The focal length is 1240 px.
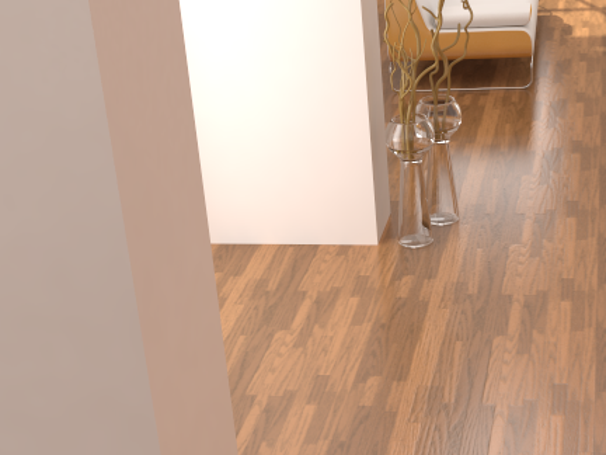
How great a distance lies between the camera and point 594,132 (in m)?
6.32

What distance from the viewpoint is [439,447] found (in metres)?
3.81

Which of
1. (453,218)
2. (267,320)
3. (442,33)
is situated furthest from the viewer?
(442,33)

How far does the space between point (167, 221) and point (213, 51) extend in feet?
8.06

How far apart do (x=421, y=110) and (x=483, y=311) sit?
1.01 m

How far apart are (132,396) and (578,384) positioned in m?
1.92

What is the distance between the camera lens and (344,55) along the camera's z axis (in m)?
4.97

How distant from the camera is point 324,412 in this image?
4.06 meters

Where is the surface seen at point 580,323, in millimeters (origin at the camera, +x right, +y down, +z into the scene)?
(994, 345, 4464)

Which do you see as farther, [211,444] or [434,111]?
[434,111]

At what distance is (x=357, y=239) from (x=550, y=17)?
152 inches

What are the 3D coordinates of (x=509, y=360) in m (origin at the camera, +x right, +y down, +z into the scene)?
(0.71, 0.46, 4.27)

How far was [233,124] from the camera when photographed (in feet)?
17.0

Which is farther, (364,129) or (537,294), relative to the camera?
(364,129)

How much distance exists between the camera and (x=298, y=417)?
404 cm

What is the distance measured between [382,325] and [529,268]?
2.34 feet

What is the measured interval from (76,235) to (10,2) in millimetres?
480

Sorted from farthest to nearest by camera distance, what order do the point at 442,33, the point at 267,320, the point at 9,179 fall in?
the point at 442,33
the point at 267,320
the point at 9,179

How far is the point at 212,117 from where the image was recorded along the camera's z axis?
5.20 m

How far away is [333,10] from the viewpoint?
4906mm

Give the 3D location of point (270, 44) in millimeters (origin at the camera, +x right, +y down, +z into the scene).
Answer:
(-133, -734, 5015)

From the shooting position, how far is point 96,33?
2342 millimetres

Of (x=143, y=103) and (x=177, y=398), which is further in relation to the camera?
(x=177, y=398)
